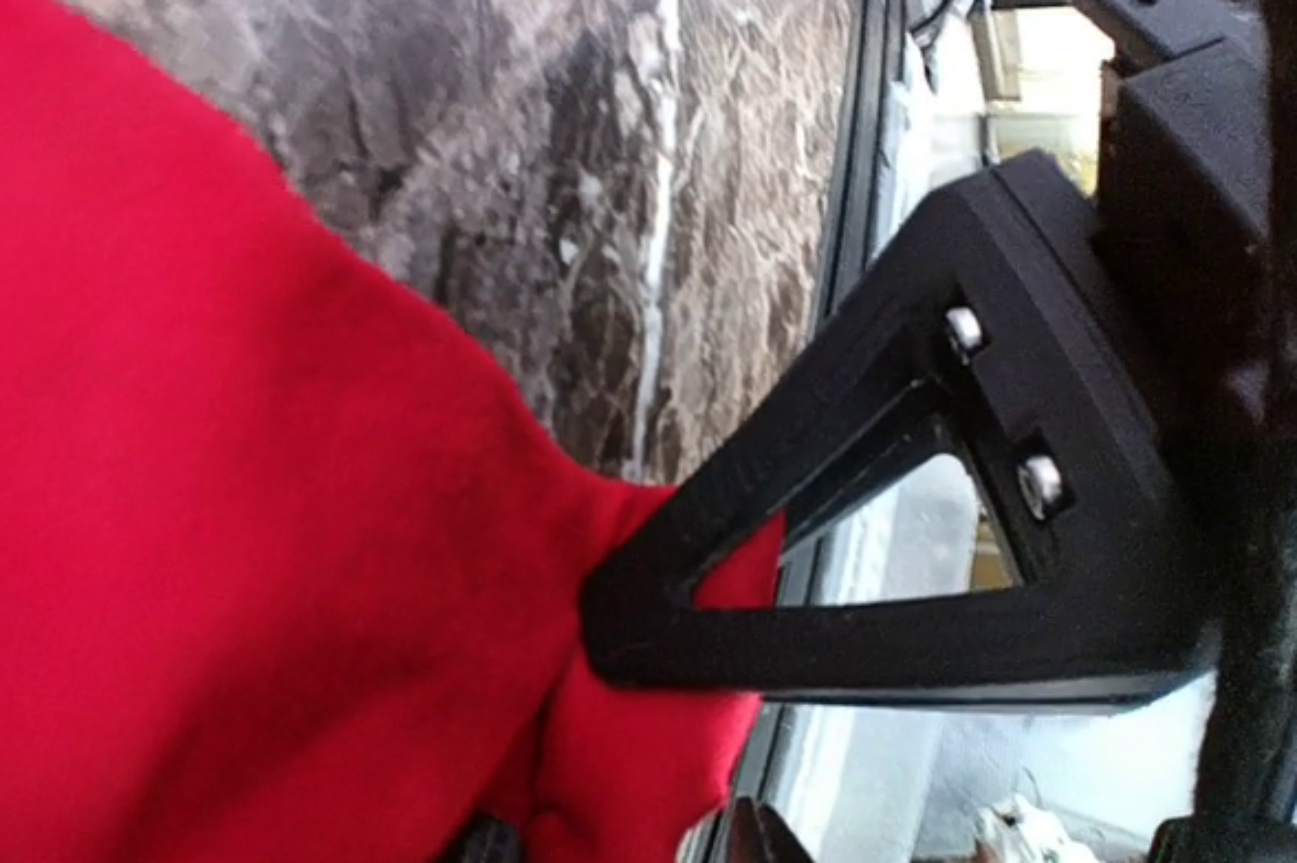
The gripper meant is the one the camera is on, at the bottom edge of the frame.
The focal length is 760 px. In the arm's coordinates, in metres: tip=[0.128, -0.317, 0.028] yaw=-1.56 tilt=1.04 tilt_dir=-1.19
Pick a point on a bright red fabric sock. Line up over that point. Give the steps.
Bright red fabric sock: pixel (258, 547)
Going straight down, the gripper lands at: (621, 835)
Offset right in the image: about -0.039 m
Offset up in the image: about 0.046 m
Image right, in the arm's axes = (cos(yaw), sin(yaw)) = (cos(-1.56), sin(-1.56)) = (0.011, -1.000)
Image up, in the arm's axes = (-sin(yaw), cos(yaw)) = (1.000, 0.011)
Move = offset right * image right + offset up * image up = -0.039 * (0.011, -1.000) + 0.046 * (1.000, 0.011) = (0.046, 0.040) m
New position = tip + move = (0.128, -0.317) + (0.046, 0.040) = (0.174, -0.277) m
Length of the move = sqrt(0.046^2 + 0.040^2) = 0.061 m
Already lined up (within 0.02 m)? 0.061 >= 0.02, so no
